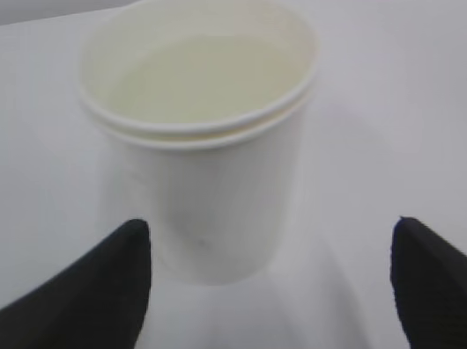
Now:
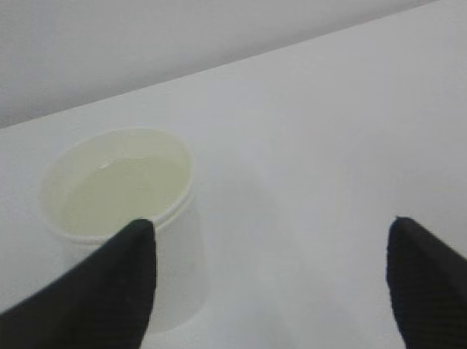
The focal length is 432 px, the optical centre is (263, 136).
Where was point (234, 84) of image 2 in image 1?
out of view
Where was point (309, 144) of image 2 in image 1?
[423, 76]
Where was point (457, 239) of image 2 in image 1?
out of view
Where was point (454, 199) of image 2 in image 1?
out of view
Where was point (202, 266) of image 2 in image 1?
[280, 209]
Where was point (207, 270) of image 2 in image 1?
[287, 214]
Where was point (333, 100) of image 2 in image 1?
[452, 28]
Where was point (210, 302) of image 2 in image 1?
[291, 258]
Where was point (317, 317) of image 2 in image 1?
hidden
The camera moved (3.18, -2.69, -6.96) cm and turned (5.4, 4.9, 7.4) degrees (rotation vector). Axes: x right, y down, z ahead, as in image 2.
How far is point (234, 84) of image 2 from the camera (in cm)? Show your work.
Match in image 1: out of view, so can't triangulate
Depth ≈ 41.9 cm
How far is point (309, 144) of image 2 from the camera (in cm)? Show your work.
Match in image 1: (423, 76)
Lens distortion: small
Corrected for the turn = (423, 76) rotated by (-5.4, -4.9, -7.4) degrees = (375, 101)
Shift in x = 375 − 309 = 66 px
Pixels from centre = 375 − 263 = 112 px
Depth = (focal length × move right − pixels from centre × move ahead) ÷ shift = (432 × 3.18 − 112 × (-6.96)) ÷ 66 = (1373.76 − (-779.52)) ÷ 66 = 2153.28 ÷ 66 = 32.6 cm
